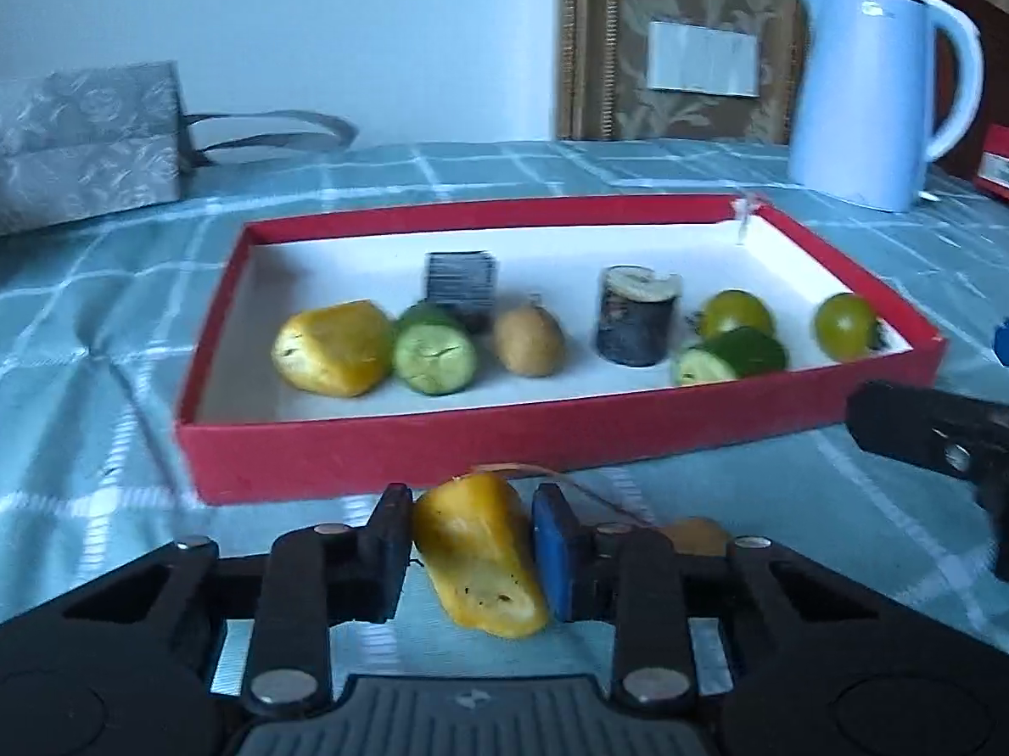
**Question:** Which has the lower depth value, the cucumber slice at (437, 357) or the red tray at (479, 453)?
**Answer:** red tray

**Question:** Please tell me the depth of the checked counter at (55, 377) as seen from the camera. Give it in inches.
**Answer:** 9.9

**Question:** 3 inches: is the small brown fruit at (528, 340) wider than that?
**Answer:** no

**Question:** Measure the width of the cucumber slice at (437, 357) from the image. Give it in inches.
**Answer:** 1.2

